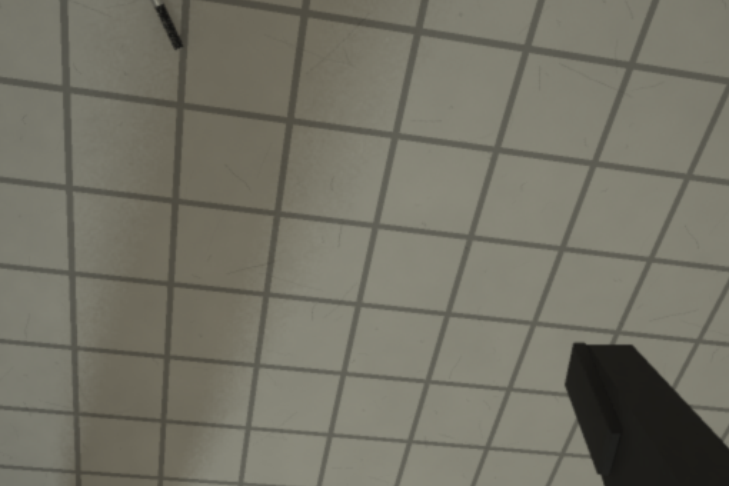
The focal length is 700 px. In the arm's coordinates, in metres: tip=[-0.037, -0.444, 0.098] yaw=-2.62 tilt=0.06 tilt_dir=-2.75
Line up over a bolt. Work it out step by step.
Bolt: at (156, 0)
Where the gripper would land: (299, 21)
Error right in the picture ≈ -0.048 m
Error up in the picture ≈ 0.008 m
Picture right, in the arm's axes = (cos(yaw), sin(yaw)) = (cos(-2.62), sin(-2.62)) = (-0.867, -0.498)
Picture up, in the arm's axes = (-sin(yaw), cos(yaw)) = (0.498, -0.867)
Move = error right × picture right + error up × picture up = -0.048 × (-0.867, -0.498) + 0.008 × (0.498, -0.867) = (0.046, 0.017) m
New position = tip + move = (-0.037, -0.444) + (0.046, 0.017) = (0.009, -0.427) m
Distance to move = √(0.046² + 0.017²) = 0.049 m
Already lined up (within 0.02 m)? 0.049 ≥ 0.02, so no
